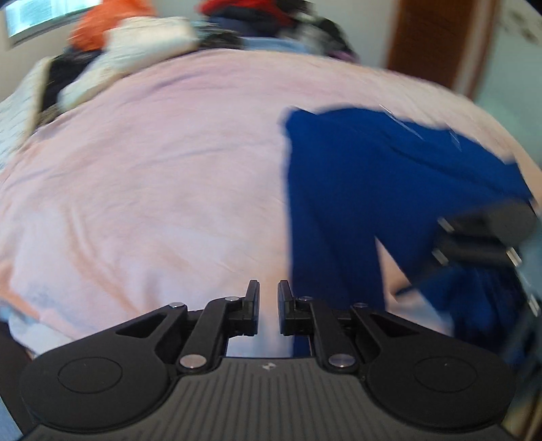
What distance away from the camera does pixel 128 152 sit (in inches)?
12.02

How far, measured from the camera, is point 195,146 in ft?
1.051

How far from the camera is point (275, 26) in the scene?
1.444 meters

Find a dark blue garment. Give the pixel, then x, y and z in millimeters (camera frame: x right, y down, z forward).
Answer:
[366, 190], at (115, -41, 281)

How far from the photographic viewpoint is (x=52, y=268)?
0.172 metres

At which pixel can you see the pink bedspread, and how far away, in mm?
(152, 190), 261 mm

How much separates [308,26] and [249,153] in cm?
202.5

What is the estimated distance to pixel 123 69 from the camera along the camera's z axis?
57.2cm

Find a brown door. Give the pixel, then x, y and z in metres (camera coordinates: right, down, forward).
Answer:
[434, 41], at (1.692, -1.876, 1.632)

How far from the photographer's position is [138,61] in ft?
1.908

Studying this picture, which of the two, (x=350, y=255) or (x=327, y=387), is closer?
(x=327, y=387)

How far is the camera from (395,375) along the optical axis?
0.157ft

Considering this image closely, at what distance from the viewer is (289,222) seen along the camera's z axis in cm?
24.6

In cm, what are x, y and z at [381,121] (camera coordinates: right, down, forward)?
(21.2, -19.4, 41.1)

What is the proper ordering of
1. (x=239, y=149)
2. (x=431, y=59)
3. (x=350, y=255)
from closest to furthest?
(x=350, y=255), (x=239, y=149), (x=431, y=59)

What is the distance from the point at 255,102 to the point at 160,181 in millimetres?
249

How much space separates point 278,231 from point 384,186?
0.498ft

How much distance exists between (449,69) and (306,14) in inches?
65.54

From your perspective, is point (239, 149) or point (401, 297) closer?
point (401, 297)

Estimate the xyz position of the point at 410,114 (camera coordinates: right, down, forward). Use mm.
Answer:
(334, -261, 485)
